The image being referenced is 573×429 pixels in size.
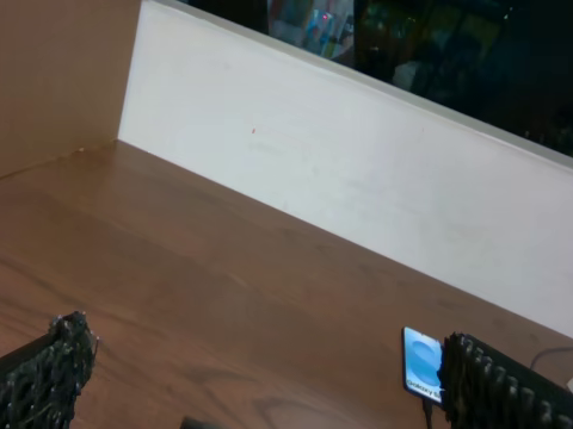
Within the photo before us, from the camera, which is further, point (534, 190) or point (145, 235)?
point (534, 190)

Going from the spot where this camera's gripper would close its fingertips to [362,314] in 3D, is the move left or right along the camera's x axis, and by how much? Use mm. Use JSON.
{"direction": "right", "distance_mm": 149}

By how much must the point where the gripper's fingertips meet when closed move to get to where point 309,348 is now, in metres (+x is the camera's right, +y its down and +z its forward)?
(0.042, 0.178, 0.518)

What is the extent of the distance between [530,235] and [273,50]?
0.71 meters

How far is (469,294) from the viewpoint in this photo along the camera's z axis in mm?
977

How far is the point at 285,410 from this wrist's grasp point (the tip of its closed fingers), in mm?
461

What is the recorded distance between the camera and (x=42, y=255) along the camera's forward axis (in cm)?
56.6

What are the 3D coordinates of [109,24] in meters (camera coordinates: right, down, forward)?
(-0.375, -0.403, 0.794)

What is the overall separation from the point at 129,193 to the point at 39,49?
12.13 inches

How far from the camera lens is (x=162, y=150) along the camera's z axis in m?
1.00

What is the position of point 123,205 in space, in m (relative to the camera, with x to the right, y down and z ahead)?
(-0.328, -0.018, 0.762)

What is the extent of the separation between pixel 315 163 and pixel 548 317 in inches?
26.75

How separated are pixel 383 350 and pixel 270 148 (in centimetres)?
52.3

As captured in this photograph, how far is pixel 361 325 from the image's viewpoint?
2.338 feet

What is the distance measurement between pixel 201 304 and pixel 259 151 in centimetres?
46.2

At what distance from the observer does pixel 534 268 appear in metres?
0.93

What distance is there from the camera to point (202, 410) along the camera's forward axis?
1.497 ft

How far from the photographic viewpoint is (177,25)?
0.88 metres

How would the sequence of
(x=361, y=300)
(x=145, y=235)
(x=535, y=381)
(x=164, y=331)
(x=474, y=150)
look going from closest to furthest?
(x=535, y=381), (x=164, y=331), (x=145, y=235), (x=361, y=300), (x=474, y=150)

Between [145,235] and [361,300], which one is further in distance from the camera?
[361,300]

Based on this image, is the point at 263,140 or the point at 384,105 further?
the point at 263,140

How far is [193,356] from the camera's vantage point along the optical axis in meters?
0.52

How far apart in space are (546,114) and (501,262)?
0.44 m

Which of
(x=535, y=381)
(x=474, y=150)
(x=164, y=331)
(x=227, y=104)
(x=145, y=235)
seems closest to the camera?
(x=535, y=381)

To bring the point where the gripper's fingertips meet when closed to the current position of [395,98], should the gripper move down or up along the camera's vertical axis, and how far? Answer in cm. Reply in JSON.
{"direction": "up", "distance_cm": 28.5}

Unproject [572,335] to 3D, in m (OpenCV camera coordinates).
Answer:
(0.695, 0.296, 0.976)

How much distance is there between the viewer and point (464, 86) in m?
1.11
